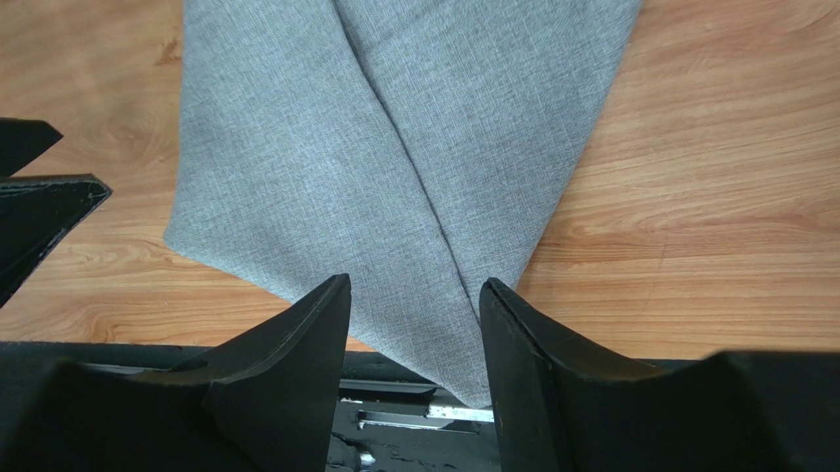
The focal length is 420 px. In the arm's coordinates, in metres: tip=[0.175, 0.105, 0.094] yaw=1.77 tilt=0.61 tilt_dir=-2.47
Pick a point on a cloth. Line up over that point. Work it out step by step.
Cloth: pixel (389, 117)
Where the gripper would land: (456, 223)
Offset right in the picture ≈ -0.038 m
Offset up in the picture ≈ 0.050 m
Picture right, in the arm's axes = (cos(yaw), sin(yaw)) = (cos(1.77), sin(1.77)) = (-0.198, 0.980)
Picture up, in the arm's axes = (-sin(yaw), cos(yaw)) = (-0.980, -0.198)
Move = offset right * picture right + offset up * picture up = -0.038 * (-0.198, 0.980) + 0.050 * (-0.980, -0.198) = (-0.041, -0.047) m
New position = tip + move = (0.175, 0.105) + (-0.041, -0.047) = (0.134, 0.058) m
Distance to move = sqrt((-0.041)^2 + (-0.047)^2) = 0.062 m
Lined up before the move (within 0.02 m)? 0.062 >= 0.02, so no
